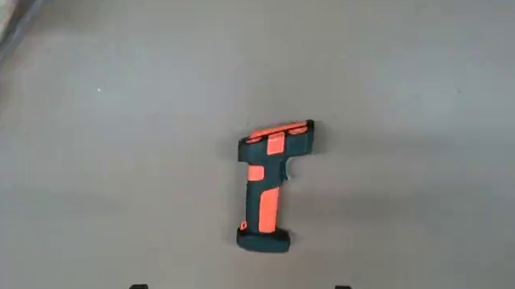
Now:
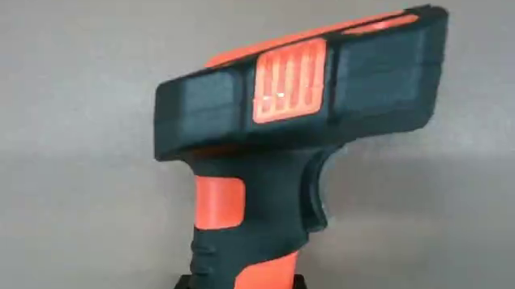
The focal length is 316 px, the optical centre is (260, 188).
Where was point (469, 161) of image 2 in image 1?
[333, 151]
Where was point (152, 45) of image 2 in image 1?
[219, 109]
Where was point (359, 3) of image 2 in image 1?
[294, 95]
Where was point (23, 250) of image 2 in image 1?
[170, 184]
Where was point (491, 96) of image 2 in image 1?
[341, 128]
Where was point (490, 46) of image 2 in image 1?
[340, 110]
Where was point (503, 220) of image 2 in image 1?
[346, 172]
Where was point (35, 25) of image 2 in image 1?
[176, 101]
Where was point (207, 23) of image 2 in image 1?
[239, 101]
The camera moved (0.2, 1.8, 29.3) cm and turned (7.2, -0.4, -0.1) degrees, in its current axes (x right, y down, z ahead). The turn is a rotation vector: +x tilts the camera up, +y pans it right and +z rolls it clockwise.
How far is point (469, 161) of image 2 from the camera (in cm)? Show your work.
In image 1: (333, 151)
Lens distortion: small
Corrected for the turn = (333, 151) rotated by (-7.2, 0.4, 0.1) degrees = (335, 191)
Shift in x = 335 − 469 = -134 px
Pixels from centre = 335 − 260 = 75 px
Depth = (focal length × move right − pixels from centre × move ahead) / shift = (316 × 0.2 − 75 × 29.3) / (-134) = (63.2 − 2197.5) / (-134) = -2134.3 / (-134) = 15.9 cm
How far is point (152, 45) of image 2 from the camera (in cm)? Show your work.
In image 1: (219, 109)
Lens distortion: small
Corrected for the turn = (219, 109) rotated by (-7.2, 0.4, 0.1) degrees = (222, 150)
Shift in y = 150 − 45 = 105 px
Pixels from centre = 150 − 188 = -38 px
Depth = (focal length × move down − pixels from centre × move ahead) / shift = (316 × 1.8 − (-38) × 29.3) / 105 = (568.8 − (-1113.4)) / 105 = 1682.2 / 105 = 16.0 cm
